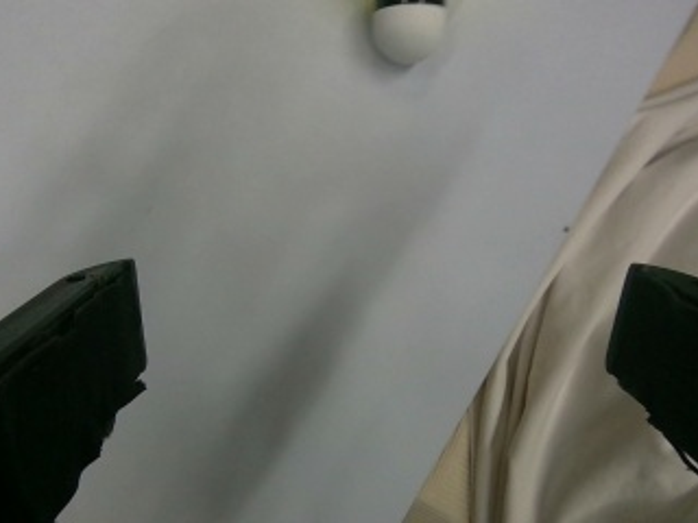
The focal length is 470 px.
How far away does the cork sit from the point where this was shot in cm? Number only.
16.8
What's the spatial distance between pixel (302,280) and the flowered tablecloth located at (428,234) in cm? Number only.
Flowered tablecloth not visible.
